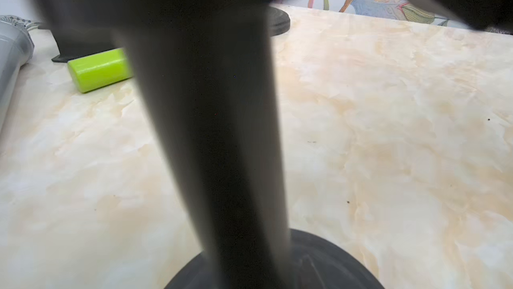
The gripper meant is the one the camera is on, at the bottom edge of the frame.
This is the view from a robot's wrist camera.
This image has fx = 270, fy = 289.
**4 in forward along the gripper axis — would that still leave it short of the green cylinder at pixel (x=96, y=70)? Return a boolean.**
True

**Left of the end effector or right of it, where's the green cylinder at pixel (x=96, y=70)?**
Left

